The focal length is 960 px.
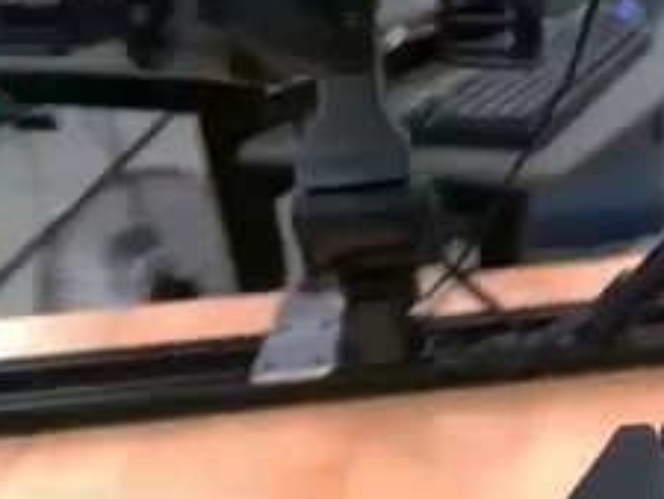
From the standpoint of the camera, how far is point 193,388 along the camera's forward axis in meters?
0.652

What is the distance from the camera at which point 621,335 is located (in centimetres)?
60.7

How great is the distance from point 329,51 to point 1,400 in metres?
0.467

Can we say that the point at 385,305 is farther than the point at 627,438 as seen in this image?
Yes

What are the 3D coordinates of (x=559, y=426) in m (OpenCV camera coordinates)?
(0.136, 0.107, 0.559)

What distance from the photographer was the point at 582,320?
617mm

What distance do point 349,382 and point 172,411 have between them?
0.116 m

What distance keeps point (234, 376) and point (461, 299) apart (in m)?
0.163

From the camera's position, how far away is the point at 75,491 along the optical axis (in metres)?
0.596

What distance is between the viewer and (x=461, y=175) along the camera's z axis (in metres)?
0.832

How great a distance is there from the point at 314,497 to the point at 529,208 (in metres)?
0.383

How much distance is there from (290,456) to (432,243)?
15.7cm

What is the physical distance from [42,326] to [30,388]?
11.0 cm

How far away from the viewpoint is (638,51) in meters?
1.110

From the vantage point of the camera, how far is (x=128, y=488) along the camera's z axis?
0.588m

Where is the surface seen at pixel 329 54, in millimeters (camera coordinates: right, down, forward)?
(1, -59, 302)

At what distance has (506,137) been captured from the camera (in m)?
0.844

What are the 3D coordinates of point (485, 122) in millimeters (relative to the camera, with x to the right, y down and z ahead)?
(137, -113, 849)

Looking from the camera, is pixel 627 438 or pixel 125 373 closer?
pixel 627 438

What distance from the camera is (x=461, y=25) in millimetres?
326
